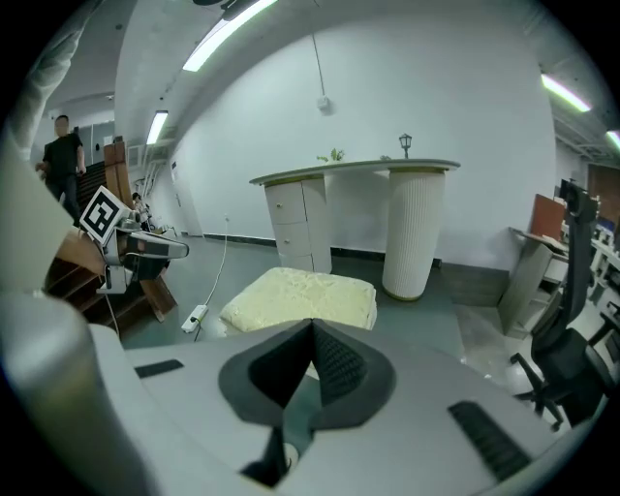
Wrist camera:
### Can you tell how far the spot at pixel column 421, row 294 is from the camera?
85.7 cm

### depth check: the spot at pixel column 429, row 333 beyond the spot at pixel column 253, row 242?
no

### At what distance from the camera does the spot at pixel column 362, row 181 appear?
109.0 cm

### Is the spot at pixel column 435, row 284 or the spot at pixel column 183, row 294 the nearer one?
the spot at pixel column 435, row 284

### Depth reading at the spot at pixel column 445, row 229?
93.1 cm

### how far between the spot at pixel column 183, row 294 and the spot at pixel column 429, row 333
206.1 cm

